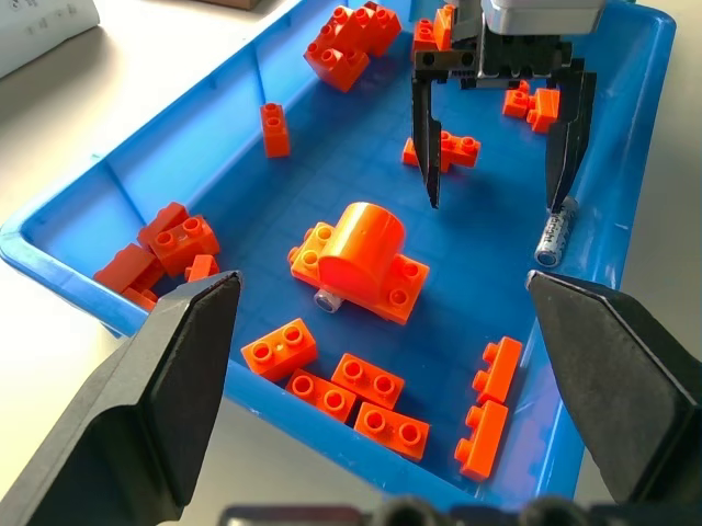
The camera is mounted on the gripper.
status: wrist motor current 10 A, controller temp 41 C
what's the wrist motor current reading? The wrist motor current is 10 A.
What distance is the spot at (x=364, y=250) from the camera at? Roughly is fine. Looks like 16 centimetres.
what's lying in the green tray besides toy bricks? tray's blue; silver cylindrical cells
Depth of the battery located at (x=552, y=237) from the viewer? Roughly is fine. Estimated at 21 centimetres.
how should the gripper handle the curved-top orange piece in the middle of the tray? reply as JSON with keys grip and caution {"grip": "close gently on opposite sides of the piece", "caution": "a silver cylinder is poking out from under it and may roll when it's lifted"}
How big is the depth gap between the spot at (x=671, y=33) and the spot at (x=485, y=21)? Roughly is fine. 6 centimetres, approximately.
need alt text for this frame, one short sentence Black robot grippers reach into a blue tray scattered with orange toy bricks and silver cylindrical cells.
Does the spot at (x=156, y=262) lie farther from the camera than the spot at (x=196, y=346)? Yes
